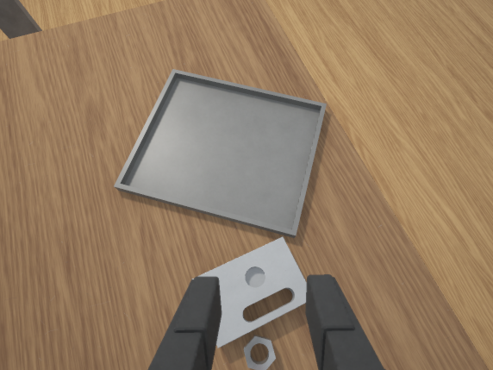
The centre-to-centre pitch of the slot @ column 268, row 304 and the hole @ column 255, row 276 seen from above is 3.5 cm.
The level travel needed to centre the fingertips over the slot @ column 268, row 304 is 1.4 cm.
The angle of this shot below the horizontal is 65 degrees.
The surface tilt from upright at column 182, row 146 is 90 degrees.
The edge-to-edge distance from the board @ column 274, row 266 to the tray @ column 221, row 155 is 0.7 cm.
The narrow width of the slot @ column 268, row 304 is 1.8 cm.
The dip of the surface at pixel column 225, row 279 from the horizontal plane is 0 degrees.
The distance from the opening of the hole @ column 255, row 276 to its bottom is 0.8 cm.
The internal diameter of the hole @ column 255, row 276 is 2.5 cm.
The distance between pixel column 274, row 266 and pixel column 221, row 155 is 18.1 cm.
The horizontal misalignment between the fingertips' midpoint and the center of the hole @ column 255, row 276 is 2.8 cm.
